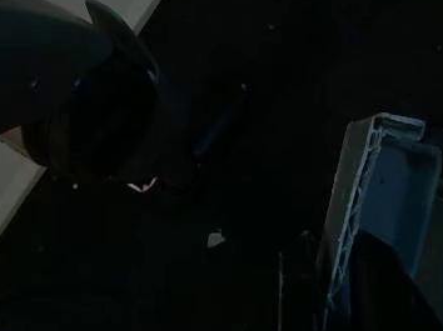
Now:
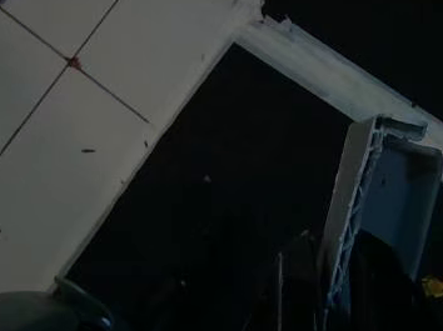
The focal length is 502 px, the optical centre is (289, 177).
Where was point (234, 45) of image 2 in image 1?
out of view
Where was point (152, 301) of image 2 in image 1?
[207, 102]
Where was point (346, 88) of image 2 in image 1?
out of view
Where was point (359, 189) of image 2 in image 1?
on the gripper
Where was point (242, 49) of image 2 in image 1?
out of view
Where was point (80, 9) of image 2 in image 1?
out of view
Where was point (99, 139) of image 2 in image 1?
out of view
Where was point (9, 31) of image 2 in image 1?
out of view
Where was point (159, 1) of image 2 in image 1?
out of view
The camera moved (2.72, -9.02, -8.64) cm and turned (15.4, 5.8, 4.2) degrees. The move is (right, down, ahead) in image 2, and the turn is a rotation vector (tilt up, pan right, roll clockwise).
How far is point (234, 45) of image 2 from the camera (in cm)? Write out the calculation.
Match in image 1: out of view, so can't triangulate
Estimated depth: about 73.6 cm
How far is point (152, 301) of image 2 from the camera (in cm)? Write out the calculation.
Match in image 1: (207, 102)
Lens distortion: small
Without the rotation = (207, 102) rotated by (-15.4, -5.8, -4.2) degrees = (153, 246)
Disparity in y = 246 - 301 = -55 px
Pixels from centre = 246 - 177 = 69 px
Depth = (focal length * move down - pixels from centre * move ahead) / disparity = (502 * (-9.02) - 69 * (-8.64)) / (-55) = (-4528.04 - (-596.16)) / (-55) = -3931.88 / (-55) = 71.5 cm
